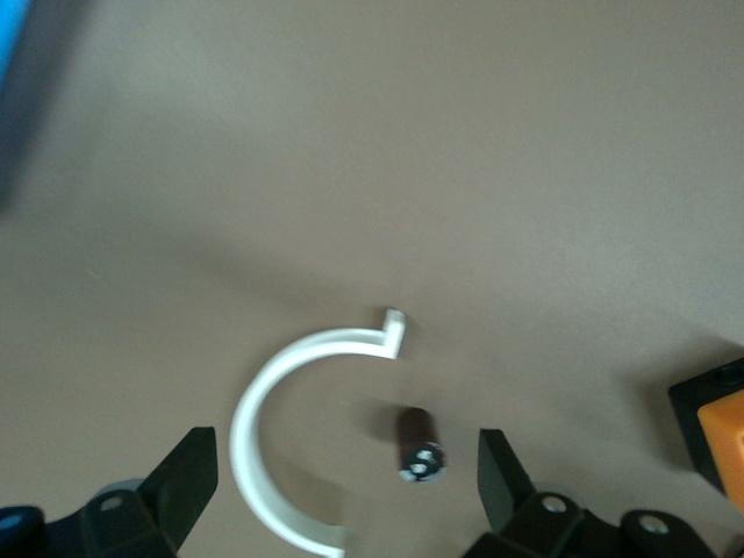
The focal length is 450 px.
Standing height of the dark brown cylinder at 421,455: 5 cm.
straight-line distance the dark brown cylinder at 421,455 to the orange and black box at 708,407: 18 cm.
